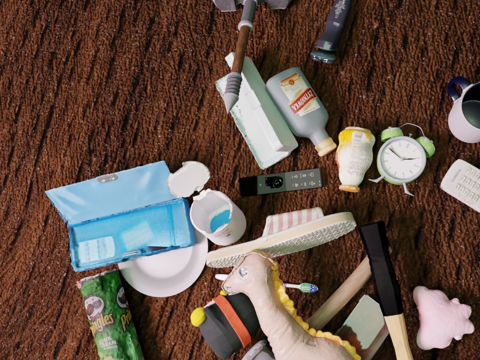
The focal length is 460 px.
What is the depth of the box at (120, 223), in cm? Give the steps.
Endpoints: (68, 234), (189, 205)
True size ≈ 22.4 cm
Size in the image = sqrt((189 - 68)^2 + (234 - 205)^2) = 124 px
Distance from the camera = focal length * true size / size in the image = 460 * 22.4 / 124 = 83.1 cm
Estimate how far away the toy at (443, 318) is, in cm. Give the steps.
Endpoints: (424, 286), (424, 350)
True size ≈ 10.3 cm
Size in the image = 350 - 286 = 64 px
Distance from the camera = focal length * true size / size in the image = 460 * 10.3 / 64 = 74.0 cm
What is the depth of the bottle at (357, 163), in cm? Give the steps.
Endpoints: (359, 127), (348, 191)
True size ≈ 11.3 cm
Size in the image = sqrt((359 - 348)^2 + (191 - 127)^2) = 65 px
Distance from the camera = focal length * true size / size in the image = 460 * 11.3 / 65 = 80.0 cm
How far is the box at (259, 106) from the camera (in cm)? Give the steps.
Endpoints: (244, 57), (295, 148)
True size ≈ 18.8 cm
Size in the image = sqrt((295 - 244)^2 + (148 - 57)^2) = 104 px
Distance from the camera = focal length * true size / size in the image = 460 * 18.8 / 104 = 83.2 cm
